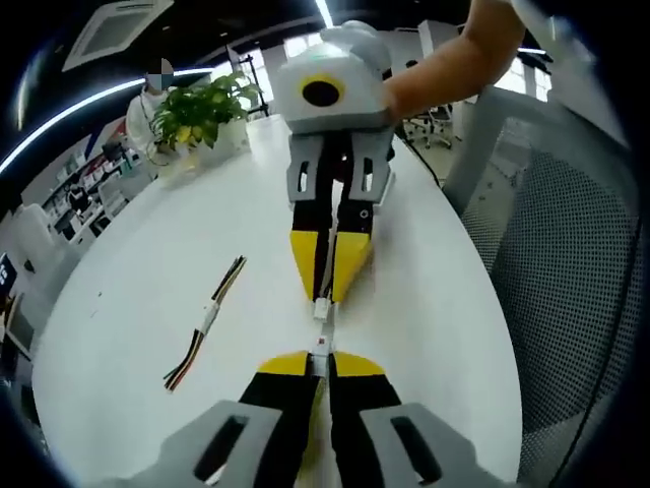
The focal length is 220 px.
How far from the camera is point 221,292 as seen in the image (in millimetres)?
192

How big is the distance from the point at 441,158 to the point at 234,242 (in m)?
2.828

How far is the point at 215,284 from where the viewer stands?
0.205m

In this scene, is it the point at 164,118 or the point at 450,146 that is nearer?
the point at 164,118

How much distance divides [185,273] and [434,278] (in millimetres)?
273

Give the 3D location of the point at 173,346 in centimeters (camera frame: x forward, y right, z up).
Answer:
(15.4, -14.4, -8.9)

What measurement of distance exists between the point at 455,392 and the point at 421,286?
0.296 feet

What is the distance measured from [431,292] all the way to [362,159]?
115 mm

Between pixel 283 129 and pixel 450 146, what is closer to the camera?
pixel 283 129

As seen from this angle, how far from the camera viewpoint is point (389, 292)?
16.3 cm

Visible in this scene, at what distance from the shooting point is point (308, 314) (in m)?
0.163

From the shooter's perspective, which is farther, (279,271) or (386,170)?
(279,271)

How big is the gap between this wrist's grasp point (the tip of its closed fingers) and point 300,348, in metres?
0.029

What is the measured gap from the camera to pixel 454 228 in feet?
0.660

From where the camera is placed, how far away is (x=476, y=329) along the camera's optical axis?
0.397ft

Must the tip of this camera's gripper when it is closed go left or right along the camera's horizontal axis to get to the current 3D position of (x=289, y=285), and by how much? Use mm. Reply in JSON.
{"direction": "left", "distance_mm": 27}

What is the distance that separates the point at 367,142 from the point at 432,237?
0.382 feet

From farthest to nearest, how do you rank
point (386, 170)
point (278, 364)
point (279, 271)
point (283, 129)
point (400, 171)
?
point (283, 129) → point (400, 171) → point (279, 271) → point (386, 170) → point (278, 364)

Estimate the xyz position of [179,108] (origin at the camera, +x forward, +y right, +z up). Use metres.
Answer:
(0.415, -0.427, 0.428)

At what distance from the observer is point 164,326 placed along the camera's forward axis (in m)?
0.172

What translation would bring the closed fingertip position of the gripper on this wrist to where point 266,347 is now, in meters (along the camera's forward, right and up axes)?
(0.023, -0.040, -0.021)

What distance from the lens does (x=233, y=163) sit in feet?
1.800

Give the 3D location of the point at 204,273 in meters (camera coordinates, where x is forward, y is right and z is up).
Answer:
(0.220, -0.137, -0.024)

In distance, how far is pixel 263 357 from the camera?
0.462 feet

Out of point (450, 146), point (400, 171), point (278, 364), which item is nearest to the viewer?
point (278, 364)

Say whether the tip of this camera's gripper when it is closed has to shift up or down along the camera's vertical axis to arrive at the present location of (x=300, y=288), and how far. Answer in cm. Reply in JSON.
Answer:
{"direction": "up", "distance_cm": 2.0}

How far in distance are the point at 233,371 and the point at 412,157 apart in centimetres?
42.4
